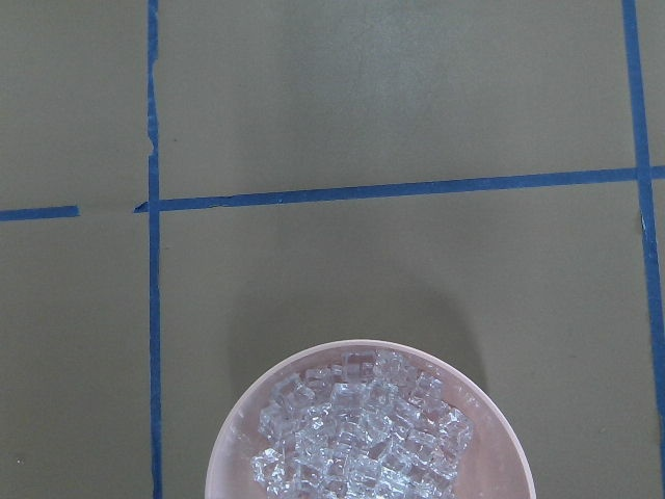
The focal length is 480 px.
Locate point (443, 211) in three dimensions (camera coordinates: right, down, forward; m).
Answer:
(0.090, -0.030, 0.395)

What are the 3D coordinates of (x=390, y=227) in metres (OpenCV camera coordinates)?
(0.047, -0.017, 0.399)

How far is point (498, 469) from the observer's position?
0.319 meters

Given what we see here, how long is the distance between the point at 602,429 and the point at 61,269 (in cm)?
47.3

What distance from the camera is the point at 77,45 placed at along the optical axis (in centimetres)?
44.6

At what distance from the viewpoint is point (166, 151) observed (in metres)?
0.428

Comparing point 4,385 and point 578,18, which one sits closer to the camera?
point 578,18

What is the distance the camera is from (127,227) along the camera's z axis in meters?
0.429

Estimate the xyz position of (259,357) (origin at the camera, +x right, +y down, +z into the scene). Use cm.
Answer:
(-6.3, 9.2, 40.7)

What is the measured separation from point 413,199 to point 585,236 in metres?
0.138

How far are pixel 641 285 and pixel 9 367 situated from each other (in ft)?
1.781

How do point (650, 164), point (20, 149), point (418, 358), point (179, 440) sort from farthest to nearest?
point (20, 149) → point (179, 440) → point (650, 164) → point (418, 358)

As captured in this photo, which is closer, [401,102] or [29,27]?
[401,102]

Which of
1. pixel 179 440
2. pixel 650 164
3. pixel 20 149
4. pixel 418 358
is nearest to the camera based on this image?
pixel 418 358

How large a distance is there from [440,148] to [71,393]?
0.386 m

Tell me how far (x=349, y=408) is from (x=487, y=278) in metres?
0.151

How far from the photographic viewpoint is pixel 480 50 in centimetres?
39.9

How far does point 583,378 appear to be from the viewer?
37.3cm

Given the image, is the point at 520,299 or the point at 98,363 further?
the point at 98,363

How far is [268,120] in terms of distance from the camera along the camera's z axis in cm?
41.8

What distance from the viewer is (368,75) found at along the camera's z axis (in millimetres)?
410

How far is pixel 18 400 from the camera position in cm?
43.2

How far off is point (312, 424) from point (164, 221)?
0.709ft
